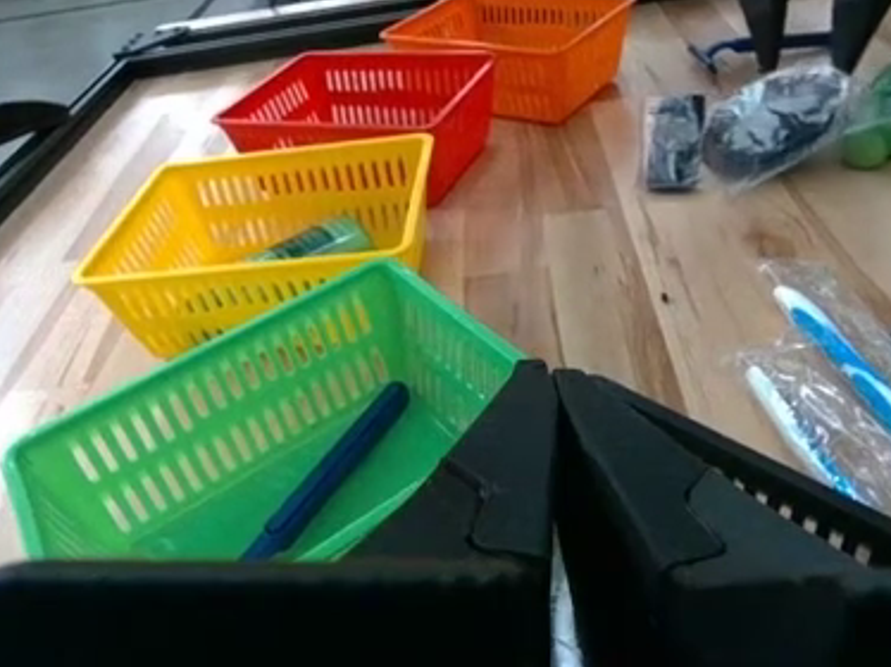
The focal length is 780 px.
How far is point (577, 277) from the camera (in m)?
0.422
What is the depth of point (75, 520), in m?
0.290
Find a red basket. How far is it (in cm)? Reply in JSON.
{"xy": [339, 96], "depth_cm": 63.6}
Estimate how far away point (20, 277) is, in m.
0.521
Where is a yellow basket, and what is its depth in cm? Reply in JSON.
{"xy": [217, 206], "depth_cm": 49.2}
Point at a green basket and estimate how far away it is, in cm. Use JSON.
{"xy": [153, 480], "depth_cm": 31.3}
